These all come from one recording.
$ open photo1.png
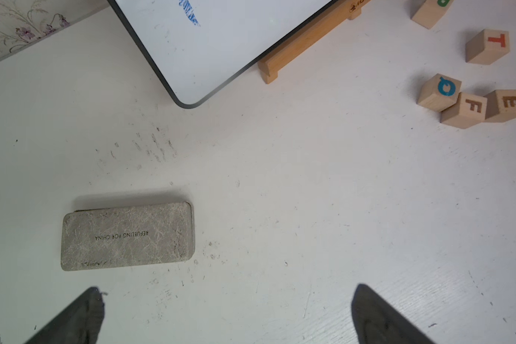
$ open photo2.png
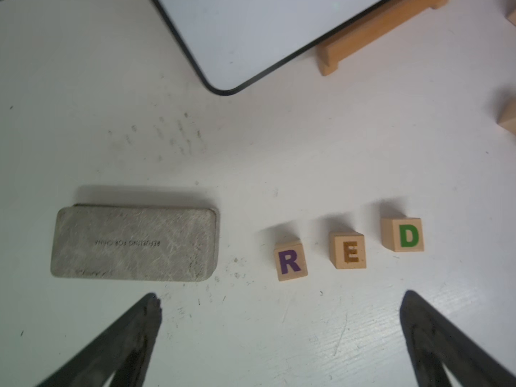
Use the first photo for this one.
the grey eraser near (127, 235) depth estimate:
305mm.
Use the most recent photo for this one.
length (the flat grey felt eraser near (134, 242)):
165mm.
